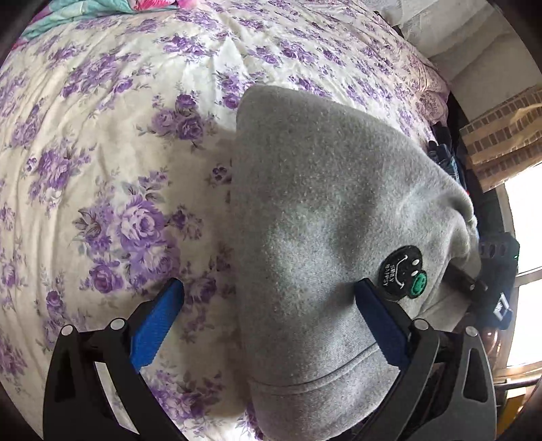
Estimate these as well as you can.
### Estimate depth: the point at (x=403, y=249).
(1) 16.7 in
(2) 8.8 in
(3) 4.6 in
3

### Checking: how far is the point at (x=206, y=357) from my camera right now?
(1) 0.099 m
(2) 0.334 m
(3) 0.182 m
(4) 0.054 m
1

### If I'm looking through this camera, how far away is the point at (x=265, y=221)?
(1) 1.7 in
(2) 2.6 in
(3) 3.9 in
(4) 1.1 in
3

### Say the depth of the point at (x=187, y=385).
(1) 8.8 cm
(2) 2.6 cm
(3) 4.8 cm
1

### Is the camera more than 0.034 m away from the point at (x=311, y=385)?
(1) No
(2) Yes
2

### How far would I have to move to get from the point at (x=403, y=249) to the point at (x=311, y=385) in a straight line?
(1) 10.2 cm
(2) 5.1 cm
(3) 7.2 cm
1

